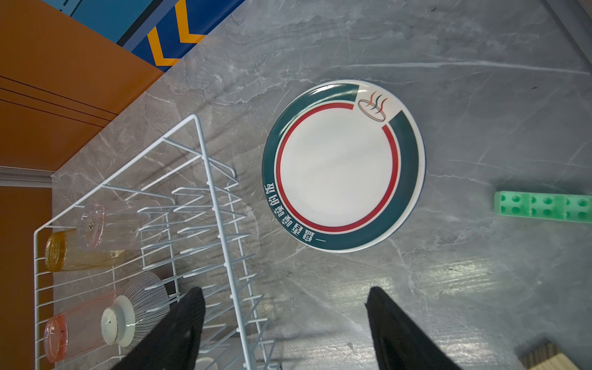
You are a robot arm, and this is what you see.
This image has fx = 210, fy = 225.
fingertips to the green block at pixel (x=512, y=199) along approach axis (centimeters): 9.5
sideways and up-down TCP shift to the plate at pixel (x=344, y=153) (centimeters): right by 6.8; up by 0.2
L/R offset from the jaws to the dish rack at pixel (x=196, y=221) (centimeters): left by 16.1
remaining TCP advance to the plate at pixel (x=344, y=153) (centimeters): 17.0
